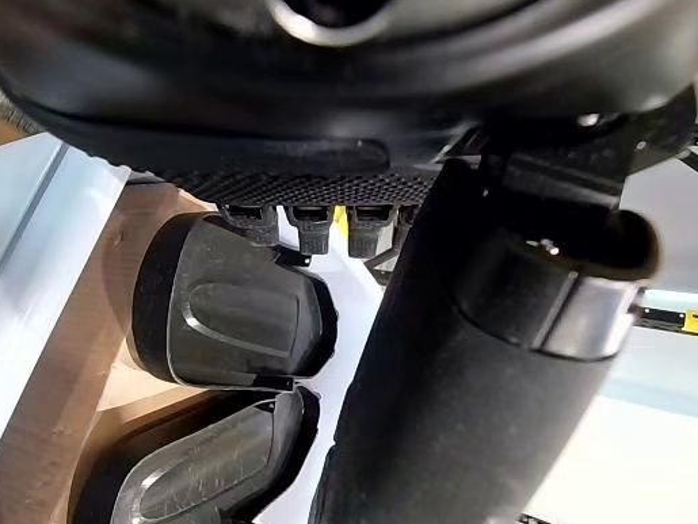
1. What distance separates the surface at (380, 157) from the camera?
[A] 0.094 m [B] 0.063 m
[B] 0.063 m
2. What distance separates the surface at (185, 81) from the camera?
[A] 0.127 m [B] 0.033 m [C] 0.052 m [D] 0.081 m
[C] 0.052 m
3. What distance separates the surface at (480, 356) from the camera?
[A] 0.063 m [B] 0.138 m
[A] 0.063 m
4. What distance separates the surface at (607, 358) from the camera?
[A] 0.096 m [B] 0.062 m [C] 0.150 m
[B] 0.062 m
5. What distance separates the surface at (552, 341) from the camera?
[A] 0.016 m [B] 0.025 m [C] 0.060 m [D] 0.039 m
[C] 0.060 m
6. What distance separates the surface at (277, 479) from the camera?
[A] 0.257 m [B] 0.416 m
[B] 0.416 m
